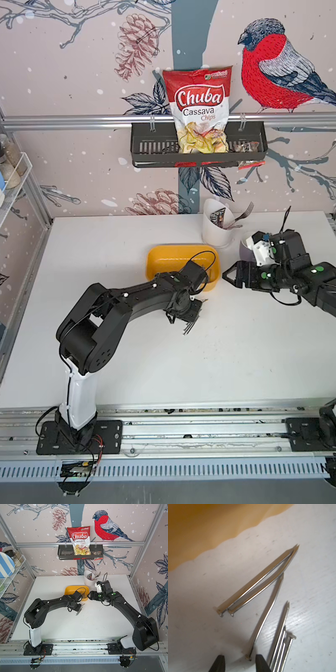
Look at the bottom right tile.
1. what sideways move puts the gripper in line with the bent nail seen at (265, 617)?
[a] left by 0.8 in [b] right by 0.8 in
b
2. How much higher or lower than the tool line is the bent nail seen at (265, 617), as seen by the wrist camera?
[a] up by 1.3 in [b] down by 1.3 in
a
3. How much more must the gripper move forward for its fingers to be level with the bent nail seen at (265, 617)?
0.5 in.
